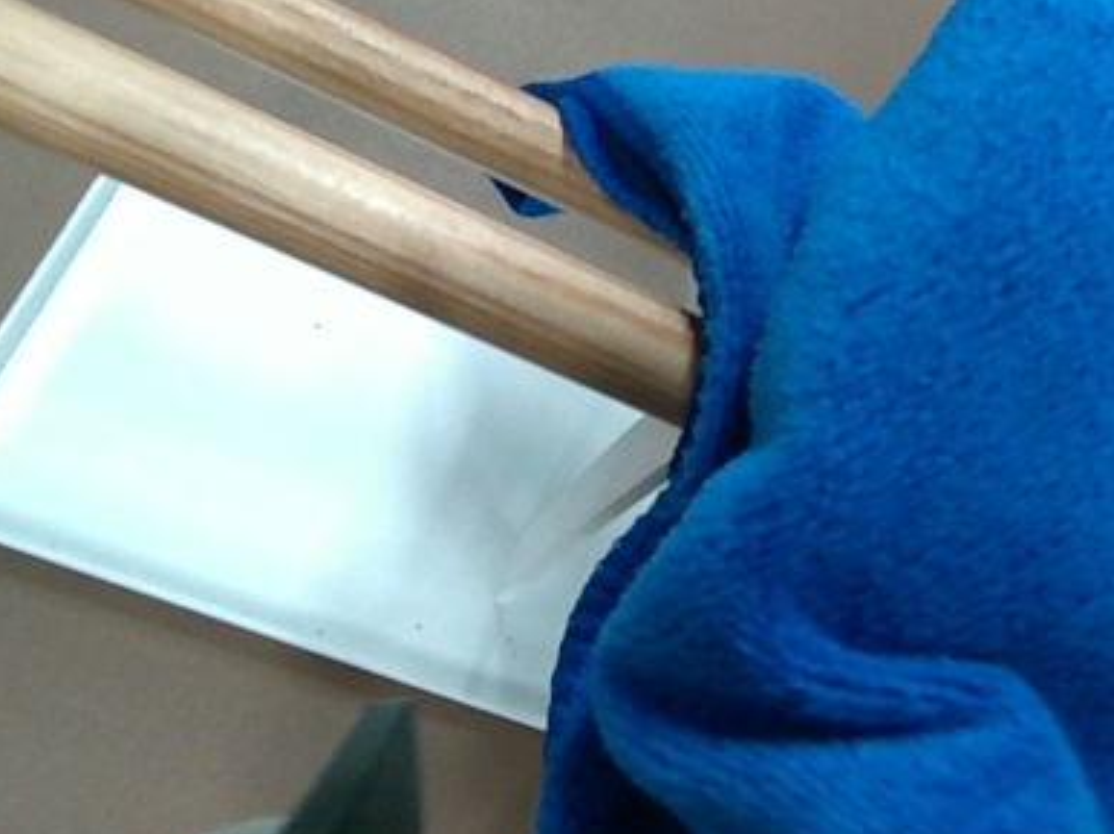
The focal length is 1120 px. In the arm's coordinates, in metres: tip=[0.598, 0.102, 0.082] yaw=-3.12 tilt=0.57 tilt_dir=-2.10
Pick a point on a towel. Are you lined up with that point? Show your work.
Towel: at (939, 636)
Going straight down, the gripper lands at: (616, 752)
Gap right in the image ≈ 0.011 m
Gap up in the image ≈ 0.008 m
Image right, in the arm's axes = (cos(yaw), sin(yaw)) = (cos(-3.12), sin(-3.12)) = (-1.000, -0.022)
Image up, in the arm's axes = (-sin(yaw), cos(yaw)) = (0.022, -1.000)
Move = gap right · image right + gap up · image up = 0.011 · (-1.000, -0.022) + 0.008 · (0.022, -1.000) = (-0.011, -0.008) m
Target = tip + move = (0.598, 0.102) + (-0.011, -0.008) = (0.587, 0.094) m
Length of the move = √((-0.011)² + (-0.008)²) = 0.014 m
Lined up (within 0.02 m)? 0.014 < 0.02, so yes
